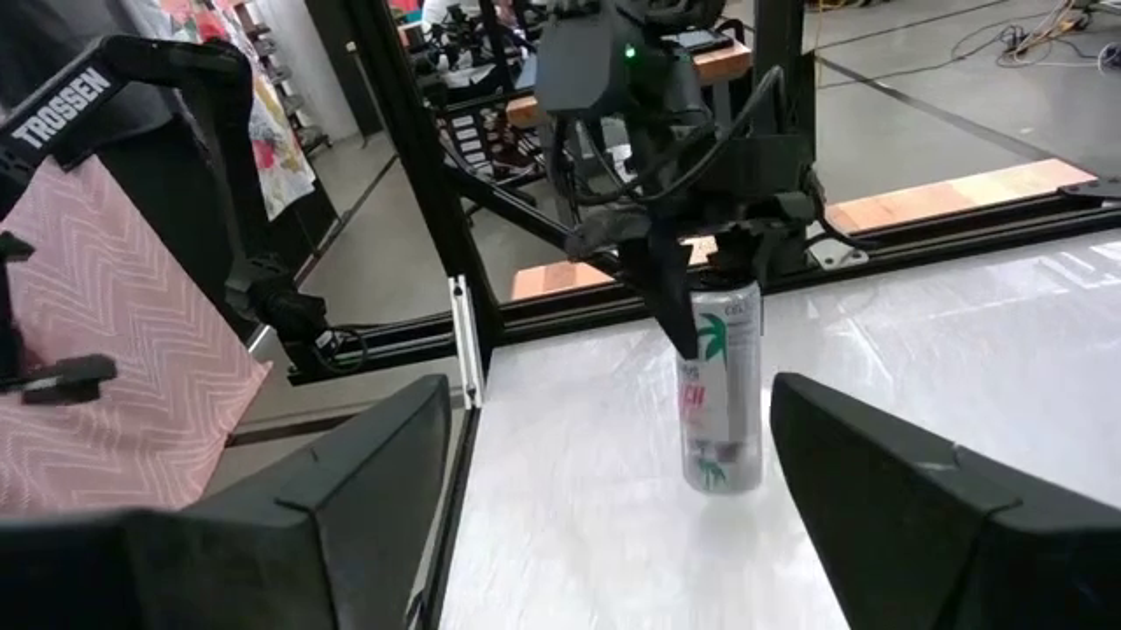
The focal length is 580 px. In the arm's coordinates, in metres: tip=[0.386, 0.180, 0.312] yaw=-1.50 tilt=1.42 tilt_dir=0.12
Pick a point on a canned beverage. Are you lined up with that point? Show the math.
Canned beverage: pixel (719, 378)
Going straight down, the gripper lands: below the image
Gap right in the image ≈ 0.049 m
Gap up in the image ≈ 0.228 m
Image right, in the arm's axes = (cos(yaw), sin(yaw)) = (cos(-1.50), sin(-1.50)) = (0.071, -0.997)
Image up, in the arm's axes = (-sin(yaw), cos(yaw)) = (0.997, 0.071)
Move = gap right · image right + gap up · image up = 0.049 · (0.071, -0.997) + 0.228 · (0.997, 0.071) = (0.231, -0.033) m
Target = tip + move = (0.386, 0.180) + (0.231, -0.033) = (0.617, 0.147) m
Length of the move = √(0.231² + (-0.033)²) = 0.233 m
Lined up (within 0.02 m)? 0.233 ≥ 0.02, so no
